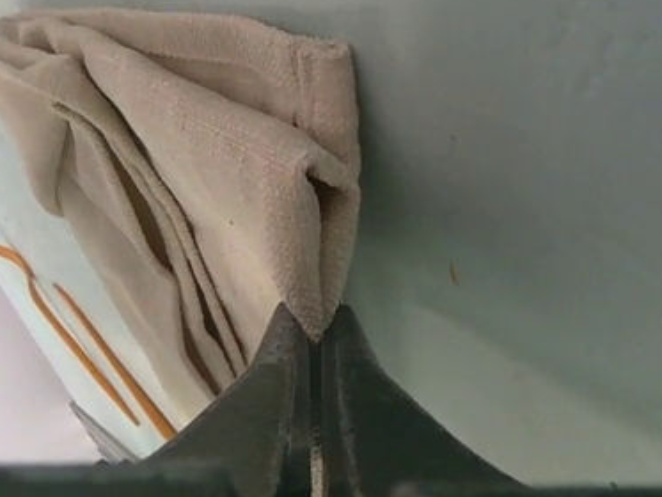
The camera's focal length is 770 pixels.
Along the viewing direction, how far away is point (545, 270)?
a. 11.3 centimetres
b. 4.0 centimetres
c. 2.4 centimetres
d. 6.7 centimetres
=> a. 11.3 centimetres
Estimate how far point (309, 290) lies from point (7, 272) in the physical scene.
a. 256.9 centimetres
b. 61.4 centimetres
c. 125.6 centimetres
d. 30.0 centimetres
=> b. 61.4 centimetres
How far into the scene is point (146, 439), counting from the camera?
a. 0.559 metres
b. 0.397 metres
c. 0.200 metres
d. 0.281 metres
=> a. 0.559 metres
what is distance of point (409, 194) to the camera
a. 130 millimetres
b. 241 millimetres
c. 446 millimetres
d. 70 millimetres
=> a. 130 millimetres
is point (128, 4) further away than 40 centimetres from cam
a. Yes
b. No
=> b. No
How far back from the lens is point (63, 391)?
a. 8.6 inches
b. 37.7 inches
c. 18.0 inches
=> b. 37.7 inches
